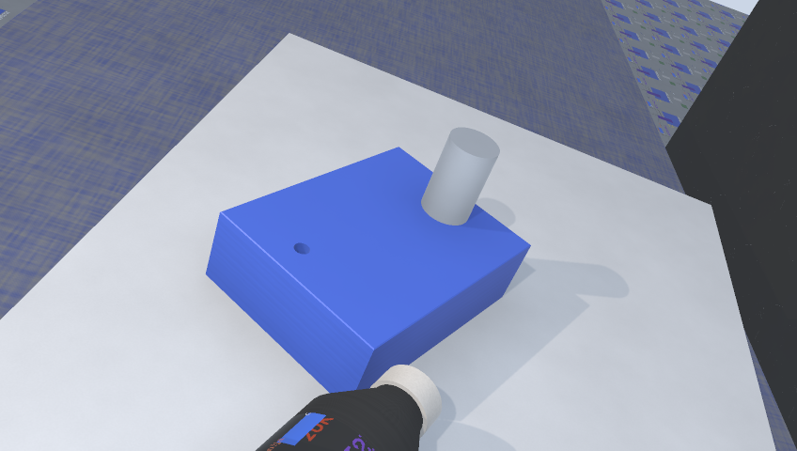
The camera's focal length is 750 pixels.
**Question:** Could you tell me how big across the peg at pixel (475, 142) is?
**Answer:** 3 centimeters

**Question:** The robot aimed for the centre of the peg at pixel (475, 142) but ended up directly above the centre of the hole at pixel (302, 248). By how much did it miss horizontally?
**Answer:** 10 centimeters

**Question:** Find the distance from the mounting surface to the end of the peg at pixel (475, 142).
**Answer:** 5 centimeters

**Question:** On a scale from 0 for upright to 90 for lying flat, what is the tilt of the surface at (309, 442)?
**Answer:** 68°

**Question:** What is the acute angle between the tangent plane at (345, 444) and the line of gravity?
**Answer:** 89°

